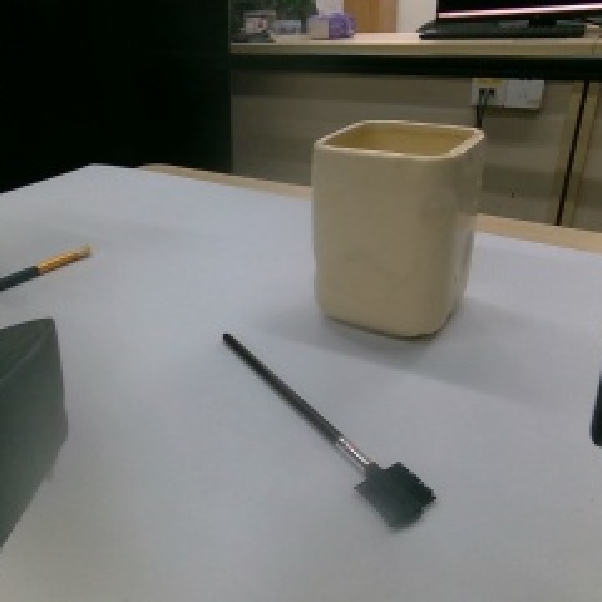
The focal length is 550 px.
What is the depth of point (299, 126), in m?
1.707
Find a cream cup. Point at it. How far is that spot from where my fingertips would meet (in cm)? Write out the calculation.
Where the fingertips would meet: pixel (320, 340), depth: about 11.2 cm
Cream cup: pixel (392, 227), depth: about 28.6 cm
Forward = object depth - fingertip depth = 28.6 - 11.2 = 17.4 cm
Right of the fingertips: about 5.2 cm
Down from the fingertips: about -4.7 cm
Total distance = sqrt(forward^2 + right^2 + down^2) = sqrt(17.4^2 + 5.2^2 + (-4.7)^2) = 18.8 cm
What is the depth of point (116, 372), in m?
0.309
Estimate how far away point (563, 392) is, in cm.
27.6
